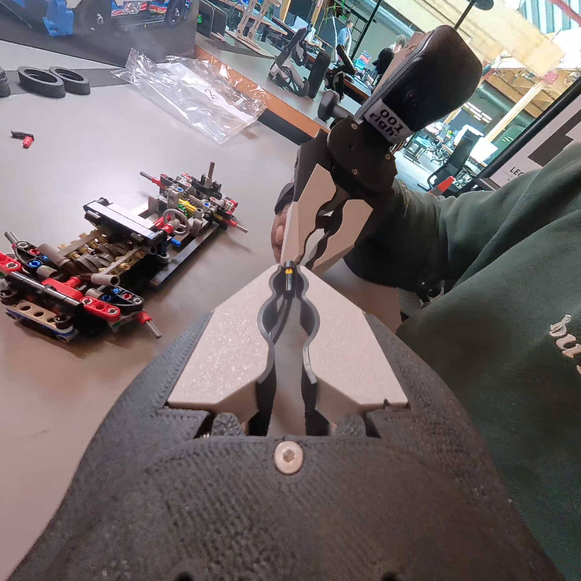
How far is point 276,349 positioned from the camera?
23.0 cm

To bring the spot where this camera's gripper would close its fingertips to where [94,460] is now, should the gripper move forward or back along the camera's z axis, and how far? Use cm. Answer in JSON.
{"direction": "back", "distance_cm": 10.0}

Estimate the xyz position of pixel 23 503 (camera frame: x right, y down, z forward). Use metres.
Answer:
(-0.127, 0.101, 0.116)

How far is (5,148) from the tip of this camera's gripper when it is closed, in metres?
0.314

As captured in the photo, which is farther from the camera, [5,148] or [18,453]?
[5,148]

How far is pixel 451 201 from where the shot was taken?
379 mm

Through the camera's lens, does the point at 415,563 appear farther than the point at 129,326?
No

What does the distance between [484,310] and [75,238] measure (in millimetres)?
383

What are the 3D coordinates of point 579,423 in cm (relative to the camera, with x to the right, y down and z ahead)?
(18.8, 8.7, 15.9)

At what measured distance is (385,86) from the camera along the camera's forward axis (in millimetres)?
178

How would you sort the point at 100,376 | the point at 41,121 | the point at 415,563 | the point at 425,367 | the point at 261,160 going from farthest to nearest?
the point at 261,160 > the point at 41,121 > the point at 100,376 > the point at 425,367 > the point at 415,563

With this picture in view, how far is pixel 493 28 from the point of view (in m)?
4.060

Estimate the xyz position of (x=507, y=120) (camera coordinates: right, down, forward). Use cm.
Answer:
(400.7, -315.0, 451.1)

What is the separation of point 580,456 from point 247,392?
22.4 centimetres

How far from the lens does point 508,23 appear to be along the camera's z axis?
3977 millimetres

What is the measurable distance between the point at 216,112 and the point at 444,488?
0.610 meters

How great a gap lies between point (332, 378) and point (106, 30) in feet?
2.205

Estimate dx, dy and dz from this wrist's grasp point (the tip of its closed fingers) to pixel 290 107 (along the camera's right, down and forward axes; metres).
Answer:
(0.001, -0.429, 0.439)

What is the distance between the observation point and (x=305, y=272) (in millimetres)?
124

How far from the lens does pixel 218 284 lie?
24.8cm

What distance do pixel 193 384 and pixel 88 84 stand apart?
1.664ft

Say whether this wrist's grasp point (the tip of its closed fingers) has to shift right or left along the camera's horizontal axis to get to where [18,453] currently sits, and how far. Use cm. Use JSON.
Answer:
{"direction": "left", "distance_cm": 13.9}

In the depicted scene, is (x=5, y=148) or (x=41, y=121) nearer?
(x=5, y=148)

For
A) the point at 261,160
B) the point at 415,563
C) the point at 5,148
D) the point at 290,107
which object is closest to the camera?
the point at 415,563

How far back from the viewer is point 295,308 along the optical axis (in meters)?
0.274

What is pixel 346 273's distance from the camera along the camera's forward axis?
36.4 centimetres

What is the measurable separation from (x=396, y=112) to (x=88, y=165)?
1.041 ft
